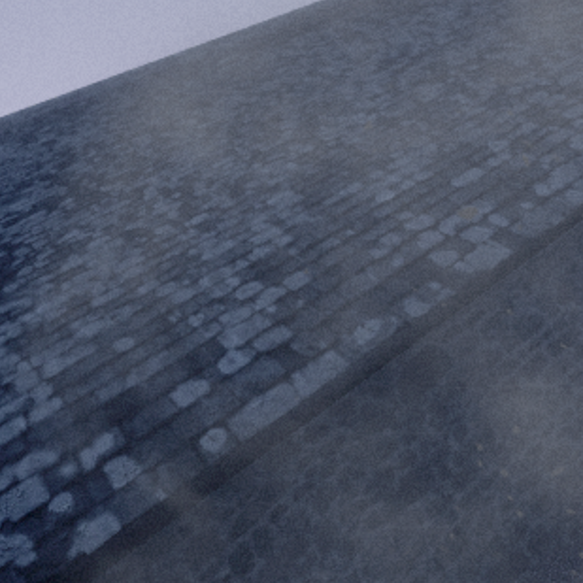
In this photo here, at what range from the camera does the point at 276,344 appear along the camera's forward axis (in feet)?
20.4

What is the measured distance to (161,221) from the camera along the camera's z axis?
26.1ft

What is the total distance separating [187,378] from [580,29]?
10.5 meters

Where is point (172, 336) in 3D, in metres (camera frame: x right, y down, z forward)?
(-1.27, 0.44, 6.40)

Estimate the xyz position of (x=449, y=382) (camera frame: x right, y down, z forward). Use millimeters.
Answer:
(1591, 872, 6554)

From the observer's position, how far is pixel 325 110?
997 cm

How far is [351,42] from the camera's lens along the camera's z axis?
40.2 feet

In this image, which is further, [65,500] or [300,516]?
[300,516]

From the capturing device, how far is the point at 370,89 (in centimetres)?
1041

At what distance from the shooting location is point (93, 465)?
536cm

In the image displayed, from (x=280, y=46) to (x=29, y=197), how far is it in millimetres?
6660

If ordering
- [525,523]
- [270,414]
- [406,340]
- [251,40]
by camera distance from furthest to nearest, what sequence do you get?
[251,40] > [525,523] > [406,340] > [270,414]

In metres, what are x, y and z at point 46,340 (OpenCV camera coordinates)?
(-2.68, 0.50, 6.48)

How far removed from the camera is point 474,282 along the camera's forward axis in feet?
21.8

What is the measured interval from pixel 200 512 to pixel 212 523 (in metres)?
0.13

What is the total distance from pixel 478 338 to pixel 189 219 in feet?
12.5

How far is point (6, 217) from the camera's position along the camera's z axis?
8534 mm

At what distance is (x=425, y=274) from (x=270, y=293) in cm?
171

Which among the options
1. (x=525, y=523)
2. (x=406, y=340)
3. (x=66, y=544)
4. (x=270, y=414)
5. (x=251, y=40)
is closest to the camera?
(x=66, y=544)

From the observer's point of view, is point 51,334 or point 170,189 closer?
point 51,334

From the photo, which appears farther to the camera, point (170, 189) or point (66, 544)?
point (170, 189)

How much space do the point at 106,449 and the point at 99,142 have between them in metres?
6.40

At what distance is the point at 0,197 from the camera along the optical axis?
29.7ft
